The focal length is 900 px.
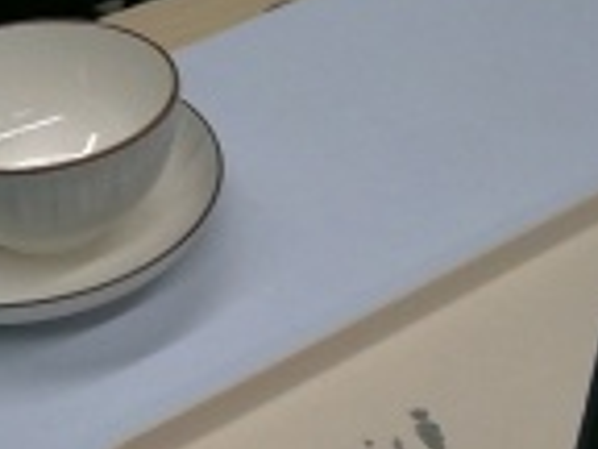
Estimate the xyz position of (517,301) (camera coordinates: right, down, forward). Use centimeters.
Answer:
(8.2, 3.1, 38.0)

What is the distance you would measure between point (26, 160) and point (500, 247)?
0.198 m

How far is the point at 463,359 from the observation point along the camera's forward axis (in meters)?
0.352

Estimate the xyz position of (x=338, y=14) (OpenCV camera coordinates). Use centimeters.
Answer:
(1.9, -12.4, 57.4)

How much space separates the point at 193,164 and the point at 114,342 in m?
0.093

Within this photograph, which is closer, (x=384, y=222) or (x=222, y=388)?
(x=222, y=388)

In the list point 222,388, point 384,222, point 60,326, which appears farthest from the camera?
point 384,222

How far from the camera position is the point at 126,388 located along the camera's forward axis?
328mm

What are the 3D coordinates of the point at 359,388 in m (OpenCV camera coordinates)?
(0.021, 0.059, 0.336)

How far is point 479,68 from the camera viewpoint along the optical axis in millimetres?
529

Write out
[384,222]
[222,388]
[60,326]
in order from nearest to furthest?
[222,388] < [60,326] < [384,222]

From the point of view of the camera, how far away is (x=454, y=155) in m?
0.462

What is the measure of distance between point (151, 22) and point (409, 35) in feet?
0.549

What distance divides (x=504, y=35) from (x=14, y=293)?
1.085ft

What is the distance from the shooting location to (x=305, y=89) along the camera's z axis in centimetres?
50.4

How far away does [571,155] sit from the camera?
1.532 ft

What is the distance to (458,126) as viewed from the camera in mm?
482

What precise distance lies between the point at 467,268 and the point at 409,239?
0.039 meters

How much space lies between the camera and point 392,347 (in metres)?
0.354

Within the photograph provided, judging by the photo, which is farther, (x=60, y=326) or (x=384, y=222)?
(x=384, y=222)

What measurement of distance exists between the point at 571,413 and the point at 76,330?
7.11 inches

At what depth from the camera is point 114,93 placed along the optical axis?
0.391 meters
